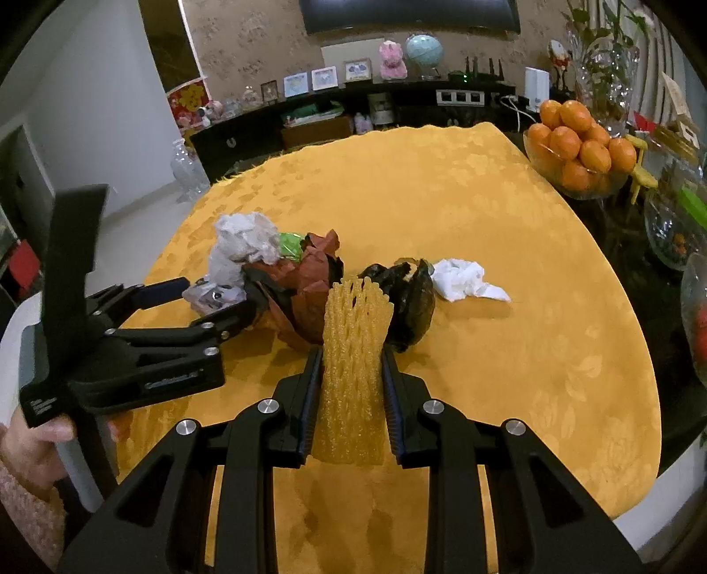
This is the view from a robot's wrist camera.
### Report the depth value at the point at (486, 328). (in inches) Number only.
7.4

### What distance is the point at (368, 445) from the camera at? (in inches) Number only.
3.7

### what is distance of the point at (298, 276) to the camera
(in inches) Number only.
7.0

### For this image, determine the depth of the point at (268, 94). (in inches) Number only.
42.2

